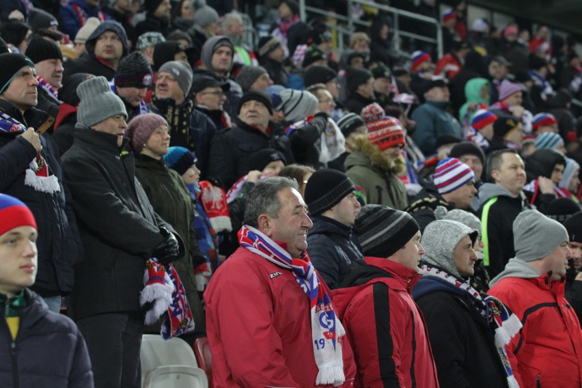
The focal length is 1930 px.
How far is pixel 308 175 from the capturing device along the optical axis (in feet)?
44.7

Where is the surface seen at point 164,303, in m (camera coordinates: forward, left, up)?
(10.75, 0.70, -0.61)

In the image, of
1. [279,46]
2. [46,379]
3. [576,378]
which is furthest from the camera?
[279,46]

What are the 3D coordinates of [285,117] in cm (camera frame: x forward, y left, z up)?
(1922, 5, 76)

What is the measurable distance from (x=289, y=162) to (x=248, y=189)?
2.26 meters

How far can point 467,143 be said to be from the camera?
19.5 m

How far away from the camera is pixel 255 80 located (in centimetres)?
2039

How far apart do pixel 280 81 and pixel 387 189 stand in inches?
341

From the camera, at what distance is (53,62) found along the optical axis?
14992 mm

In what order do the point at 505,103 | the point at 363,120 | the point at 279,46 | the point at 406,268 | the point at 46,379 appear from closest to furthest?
the point at 46,379, the point at 406,268, the point at 363,120, the point at 279,46, the point at 505,103

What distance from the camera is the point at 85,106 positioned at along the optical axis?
1140 centimetres

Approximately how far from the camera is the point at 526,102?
33500 mm

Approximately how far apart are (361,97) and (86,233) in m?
13.6

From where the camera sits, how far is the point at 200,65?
72.3 ft

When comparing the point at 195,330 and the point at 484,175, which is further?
the point at 484,175

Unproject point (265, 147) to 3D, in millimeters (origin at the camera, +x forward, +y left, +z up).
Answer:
(16781, 222, 406)

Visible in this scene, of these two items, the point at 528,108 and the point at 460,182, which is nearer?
the point at 460,182

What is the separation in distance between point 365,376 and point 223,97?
364 inches

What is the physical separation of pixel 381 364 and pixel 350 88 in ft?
49.3

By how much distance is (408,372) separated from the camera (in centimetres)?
972

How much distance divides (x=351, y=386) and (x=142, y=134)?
408 cm

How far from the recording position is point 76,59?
17547mm

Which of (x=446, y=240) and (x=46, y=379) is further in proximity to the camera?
(x=446, y=240)
